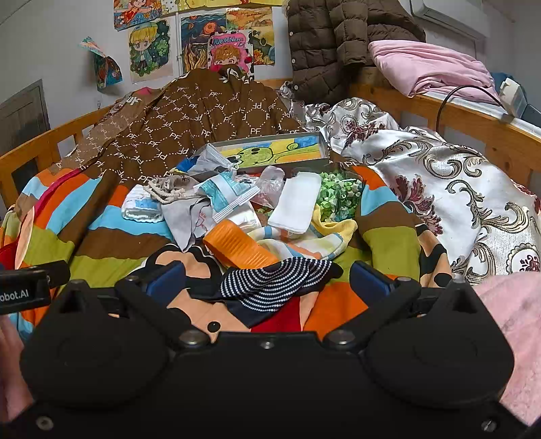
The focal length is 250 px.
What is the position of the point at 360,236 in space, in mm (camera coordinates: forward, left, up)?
(320, -116, -32)

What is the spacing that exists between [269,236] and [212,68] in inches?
41.21

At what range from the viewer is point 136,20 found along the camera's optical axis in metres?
0.93

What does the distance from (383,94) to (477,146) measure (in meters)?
0.38

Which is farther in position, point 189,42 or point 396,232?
point 189,42

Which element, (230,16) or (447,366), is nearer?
(447,366)

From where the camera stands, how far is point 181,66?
1134 mm

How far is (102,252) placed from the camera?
32.4 centimetres

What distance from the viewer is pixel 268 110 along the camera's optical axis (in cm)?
79.2

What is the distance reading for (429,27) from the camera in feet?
3.52

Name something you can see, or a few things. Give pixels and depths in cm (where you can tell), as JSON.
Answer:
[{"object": "dark striped sock", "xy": [274, 284], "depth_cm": 26.5}, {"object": "grey tray", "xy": [323, 149]}, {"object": "white-and-blue rolled cloth", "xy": [140, 206], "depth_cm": 39.6}, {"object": "brown patterned quilt", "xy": [210, 111], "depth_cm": 79.2}, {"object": "white folded cloth", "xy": [298, 203], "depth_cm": 33.2}, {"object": "silver floral quilt", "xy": [440, 176], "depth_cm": 33.7}]

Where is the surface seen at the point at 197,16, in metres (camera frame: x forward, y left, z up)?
(1.003, 0.414, 1.073)

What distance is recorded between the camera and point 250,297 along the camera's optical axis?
26.5cm

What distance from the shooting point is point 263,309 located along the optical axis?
0.25 m

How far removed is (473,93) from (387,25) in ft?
1.71

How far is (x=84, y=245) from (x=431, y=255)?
1.712ft

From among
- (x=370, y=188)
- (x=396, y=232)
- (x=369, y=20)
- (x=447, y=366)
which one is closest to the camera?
(x=447, y=366)

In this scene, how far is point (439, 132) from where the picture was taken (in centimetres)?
45.2
